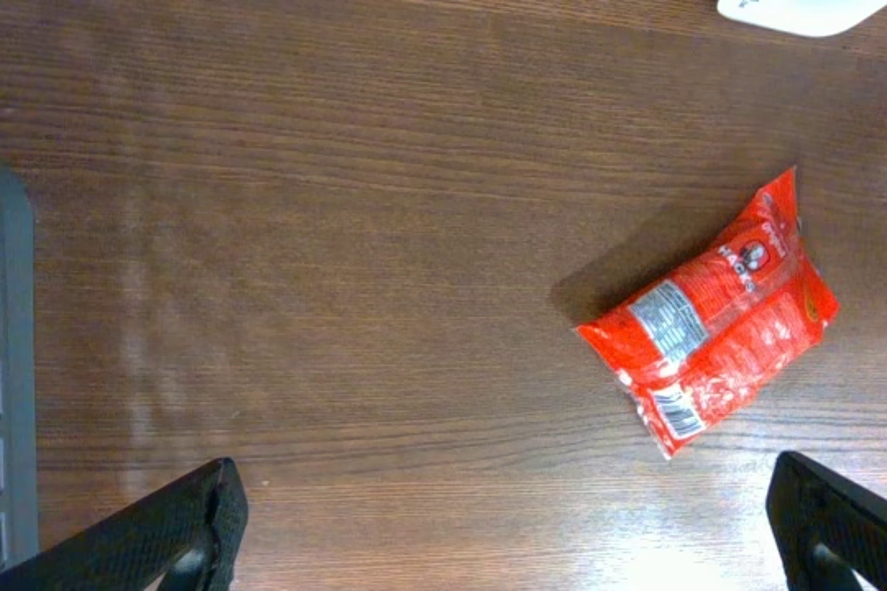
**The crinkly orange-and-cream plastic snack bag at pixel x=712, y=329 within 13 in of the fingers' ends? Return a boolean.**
true

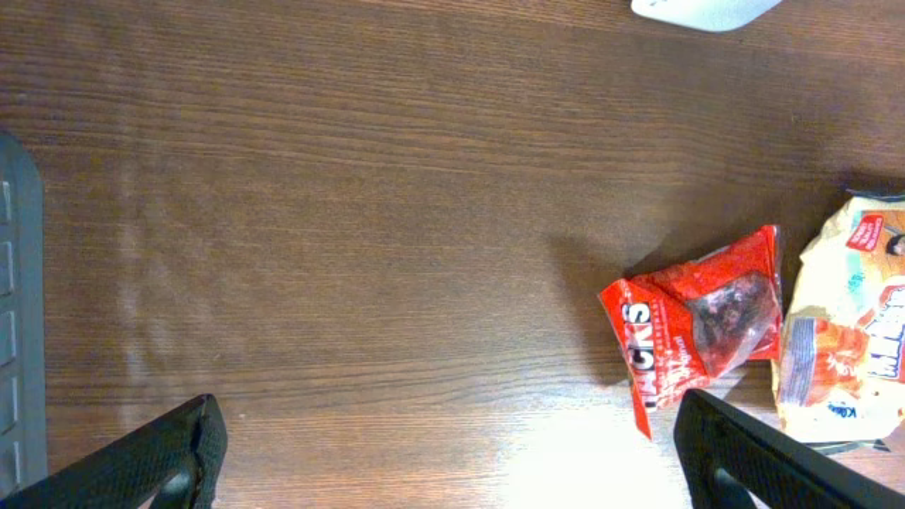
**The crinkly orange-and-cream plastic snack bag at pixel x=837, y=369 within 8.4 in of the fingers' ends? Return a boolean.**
false

